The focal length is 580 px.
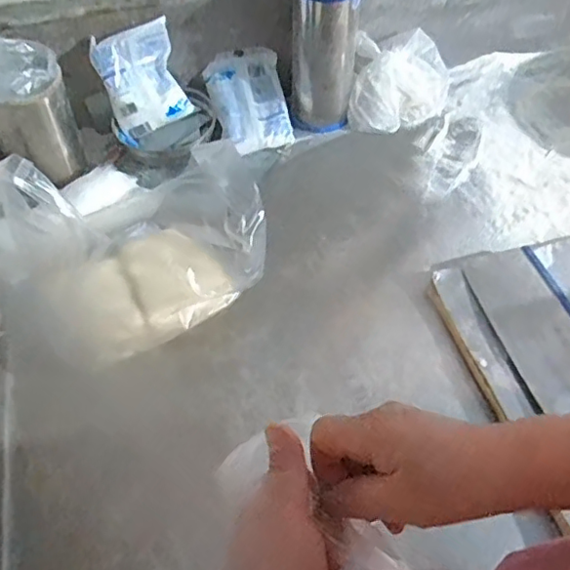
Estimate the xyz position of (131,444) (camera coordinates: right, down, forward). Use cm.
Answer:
(-15.3, 15.9, 57.6)

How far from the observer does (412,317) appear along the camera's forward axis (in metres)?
0.685

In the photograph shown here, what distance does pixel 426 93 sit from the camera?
91.3 centimetres

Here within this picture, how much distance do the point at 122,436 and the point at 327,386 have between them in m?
0.218

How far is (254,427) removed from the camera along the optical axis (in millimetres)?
583

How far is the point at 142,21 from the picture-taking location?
782mm

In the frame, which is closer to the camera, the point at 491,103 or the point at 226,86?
the point at 226,86

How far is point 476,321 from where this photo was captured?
657mm

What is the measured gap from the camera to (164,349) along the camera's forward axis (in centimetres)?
64.7

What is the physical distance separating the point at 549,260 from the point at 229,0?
1.777ft

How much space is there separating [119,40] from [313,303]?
0.430 meters

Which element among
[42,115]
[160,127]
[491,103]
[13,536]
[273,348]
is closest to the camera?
[13,536]

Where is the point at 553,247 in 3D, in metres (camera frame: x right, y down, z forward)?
(0.342, -0.048, 0.739)

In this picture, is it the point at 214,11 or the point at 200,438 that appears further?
the point at 214,11

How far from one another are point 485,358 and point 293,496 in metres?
0.386

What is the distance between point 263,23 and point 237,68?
73 millimetres

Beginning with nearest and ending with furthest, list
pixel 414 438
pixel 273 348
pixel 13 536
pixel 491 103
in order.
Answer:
pixel 414 438 < pixel 13 536 < pixel 273 348 < pixel 491 103

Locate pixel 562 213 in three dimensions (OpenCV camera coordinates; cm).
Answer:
(38.2, -9.9, 80.0)

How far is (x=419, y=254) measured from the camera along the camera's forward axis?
0.748 m

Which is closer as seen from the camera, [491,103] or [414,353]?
[414,353]

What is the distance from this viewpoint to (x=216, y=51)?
2.764 feet

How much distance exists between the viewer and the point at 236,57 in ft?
2.799

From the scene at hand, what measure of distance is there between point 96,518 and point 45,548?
0.048 m
